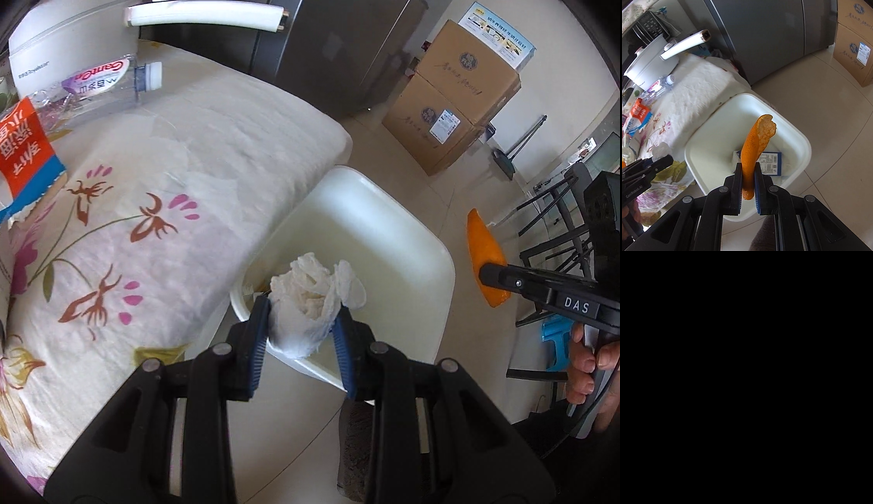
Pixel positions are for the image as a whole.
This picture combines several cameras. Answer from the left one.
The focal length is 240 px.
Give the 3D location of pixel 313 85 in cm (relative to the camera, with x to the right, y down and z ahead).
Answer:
(3.3, -36.0, 45.7)

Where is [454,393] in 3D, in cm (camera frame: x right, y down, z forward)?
(4.9, 4.7, 5.2)

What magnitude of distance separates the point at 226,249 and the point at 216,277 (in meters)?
0.019

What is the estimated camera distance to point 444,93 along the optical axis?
24.74 inches

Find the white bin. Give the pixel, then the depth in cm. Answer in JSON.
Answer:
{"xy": [433, 248], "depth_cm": 28.8}

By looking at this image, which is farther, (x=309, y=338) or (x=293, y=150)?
(x=293, y=150)

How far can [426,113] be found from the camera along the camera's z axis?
726mm

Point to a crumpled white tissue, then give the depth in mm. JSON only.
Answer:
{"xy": [310, 298], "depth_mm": 113}

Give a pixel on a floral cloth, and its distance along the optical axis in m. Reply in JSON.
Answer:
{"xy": [154, 216], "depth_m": 0.134}

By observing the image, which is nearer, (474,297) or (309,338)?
(309,338)

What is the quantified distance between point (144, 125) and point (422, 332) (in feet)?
1.226

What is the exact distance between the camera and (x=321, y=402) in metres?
0.388

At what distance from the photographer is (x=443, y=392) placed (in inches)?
2.14

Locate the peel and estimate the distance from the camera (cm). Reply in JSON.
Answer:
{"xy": [486, 255], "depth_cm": 15.3}

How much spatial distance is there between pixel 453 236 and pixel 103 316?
0.942m

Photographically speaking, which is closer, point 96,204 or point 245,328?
point 245,328

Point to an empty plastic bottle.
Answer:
[104, 85]

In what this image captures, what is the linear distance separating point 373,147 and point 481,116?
0.440 meters

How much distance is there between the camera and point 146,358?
0.098 metres

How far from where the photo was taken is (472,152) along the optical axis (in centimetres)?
131.6

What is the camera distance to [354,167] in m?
0.694

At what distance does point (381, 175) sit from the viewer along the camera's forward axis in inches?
28.58
